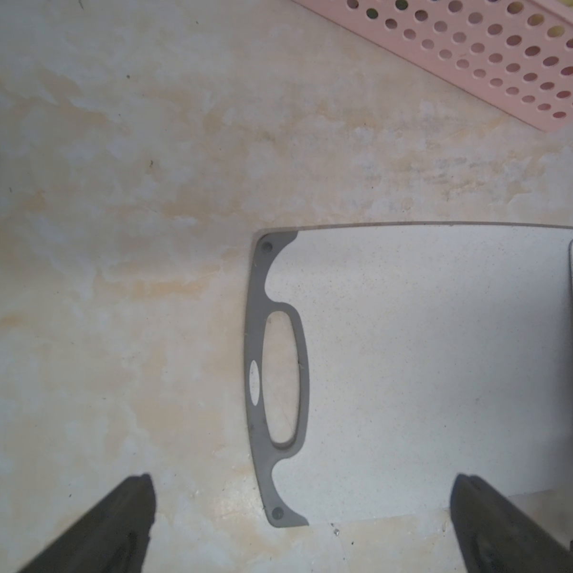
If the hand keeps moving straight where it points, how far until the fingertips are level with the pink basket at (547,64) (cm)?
It's 19 centimetres.

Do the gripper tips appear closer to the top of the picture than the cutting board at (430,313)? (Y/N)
N.

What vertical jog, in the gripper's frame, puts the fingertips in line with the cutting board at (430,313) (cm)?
Go 4 centimetres down.

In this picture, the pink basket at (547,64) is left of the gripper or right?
Easy: right.

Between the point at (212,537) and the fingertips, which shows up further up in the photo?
In the photo, the fingertips appear further up.

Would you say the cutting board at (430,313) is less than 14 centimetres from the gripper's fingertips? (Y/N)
N

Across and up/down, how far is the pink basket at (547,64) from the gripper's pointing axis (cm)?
Move 17 centimetres right and 12 centimetres up.

